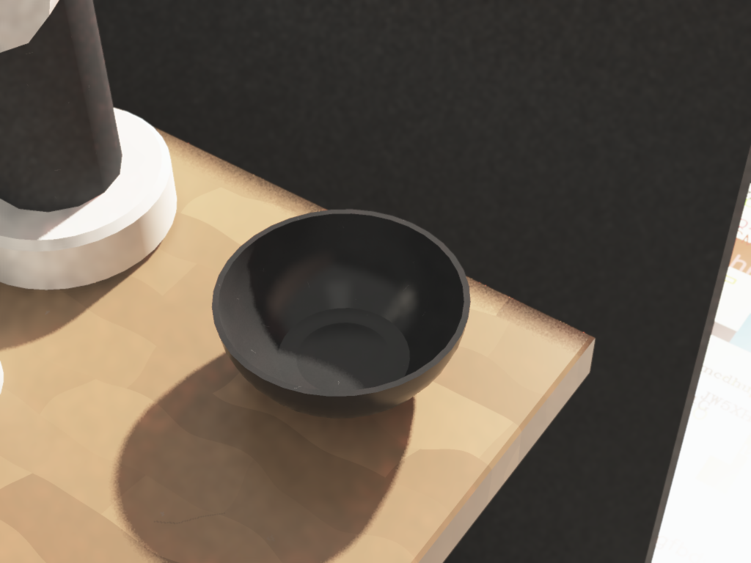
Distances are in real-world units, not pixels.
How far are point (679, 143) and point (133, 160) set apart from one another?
30.3 centimetres

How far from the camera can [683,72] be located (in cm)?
70.3

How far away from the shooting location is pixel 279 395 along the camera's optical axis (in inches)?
22.27

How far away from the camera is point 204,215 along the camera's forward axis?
70.4 cm

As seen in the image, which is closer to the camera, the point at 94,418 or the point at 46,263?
the point at 94,418

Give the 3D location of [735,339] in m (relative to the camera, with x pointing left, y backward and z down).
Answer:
(-0.399, -1.440, 0.064)

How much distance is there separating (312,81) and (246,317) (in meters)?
0.31

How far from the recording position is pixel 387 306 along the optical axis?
0.64 metres

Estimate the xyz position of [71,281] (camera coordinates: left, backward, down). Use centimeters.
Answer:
(15.4, -65.7, 0.0)

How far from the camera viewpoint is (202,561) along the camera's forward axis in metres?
0.55

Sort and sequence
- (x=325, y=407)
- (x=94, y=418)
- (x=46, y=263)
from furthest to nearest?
(x=46, y=263) > (x=94, y=418) > (x=325, y=407)

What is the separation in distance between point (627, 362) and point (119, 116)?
14.90 inches

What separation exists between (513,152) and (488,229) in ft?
0.25

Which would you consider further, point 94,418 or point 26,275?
point 26,275

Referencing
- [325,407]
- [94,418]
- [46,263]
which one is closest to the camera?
[325,407]

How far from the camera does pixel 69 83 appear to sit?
2.003 feet

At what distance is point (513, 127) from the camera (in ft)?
2.64

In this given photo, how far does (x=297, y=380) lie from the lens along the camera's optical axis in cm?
61.6

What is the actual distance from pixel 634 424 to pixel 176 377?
401 mm

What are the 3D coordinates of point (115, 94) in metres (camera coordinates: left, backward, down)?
(0.209, -1.046, -0.151)

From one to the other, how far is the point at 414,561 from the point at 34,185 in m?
0.27

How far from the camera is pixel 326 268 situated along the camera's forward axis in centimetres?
64.7

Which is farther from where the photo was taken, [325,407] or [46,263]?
[46,263]
